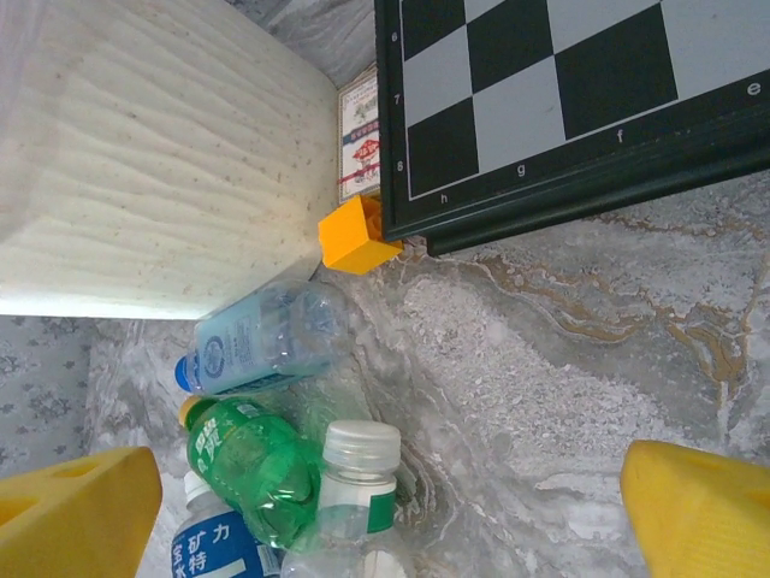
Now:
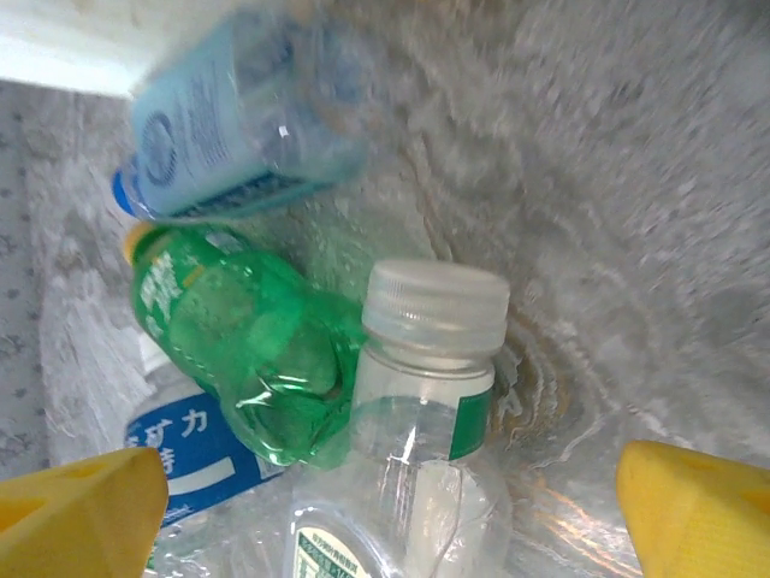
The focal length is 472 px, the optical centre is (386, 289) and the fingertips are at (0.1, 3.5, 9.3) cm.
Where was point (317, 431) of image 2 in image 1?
[297, 523]
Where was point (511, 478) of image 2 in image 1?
[417, 556]
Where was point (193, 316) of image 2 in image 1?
[228, 457]
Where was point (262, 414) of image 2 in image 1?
[266, 515]
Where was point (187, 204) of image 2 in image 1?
[227, 387]
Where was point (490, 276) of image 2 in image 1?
[391, 428]
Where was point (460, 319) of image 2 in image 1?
[373, 452]
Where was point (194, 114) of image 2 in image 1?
[237, 341]
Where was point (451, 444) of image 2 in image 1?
[368, 523]
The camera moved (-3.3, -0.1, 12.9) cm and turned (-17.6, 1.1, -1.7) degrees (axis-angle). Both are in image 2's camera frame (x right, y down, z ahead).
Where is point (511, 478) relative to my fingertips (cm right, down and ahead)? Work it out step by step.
Match in image 1: (417, 556)
Lens distortion: small
With the camera's turn undone = (417, 556) rotated by (17.6, -1.1, 1.7) degrees = (400, 389)
Shift in x = 400 - 511 = -111 px
Pixels from centre = 400 - 386 = 14 px
Depth = (focal length * move right - pixels from centre * move ahead) / shift = (472 * (-3.3) - 14 * 12.9) / (-111) = (-1557.6 - 180.6) / (-111) = -1738.2 / (-111) = 15.7 cm
Right of the camera = (x - centre x) * depth / focal length = (511 - 386) * 15.7 / 472 = 4.2 cm
Down from the camera = (y - centre y) * depth / focal length = (478 - 289) * 15.7 / 472 = 6.3 cm
From the fingertips = (right, down, depth) - fingertips = (4.2, 6.3, 15.7) - (0.1, 3.5, 9.3) = (4.1, 2.8, 6.4) cm
Between the fingers? no
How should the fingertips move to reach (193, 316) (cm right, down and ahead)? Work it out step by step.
Match in image 1: (228, 457)
Lens distortion: small
With the camera's turn undone = (228, 457) rotated by (17.6, -1.1, 1.7) degrees = (224, 301)
Shift in x = 224 - 193 = 31 px
Pixels from centre = 224 - 386 = -162 px
Depth = (focal length * move right - pixels from centre * move ahead) / shift = (472 * (-3.3) - (-162) * 12.9) / 31 = (-1557.6 - (-2089.8)) / 31 = 532.2 / 31 = 17.2 cm
Right of the camera = (x - centre x) * depth / focal length = (193 - 386) * 17.2 / 472 = -7.0 cm
Down from the camera = (y - centre y) * depth / focal length = (316 - 289) * 17.2 / 472 = 1.0 cm
From the fingertips = (right, down, depth) - fingertips = (-7.0, 1.0, 17.2) - (0.1, 3.5, 9.3) = (-7.1, -2.5, 7.9) cm
Between the fingers? no
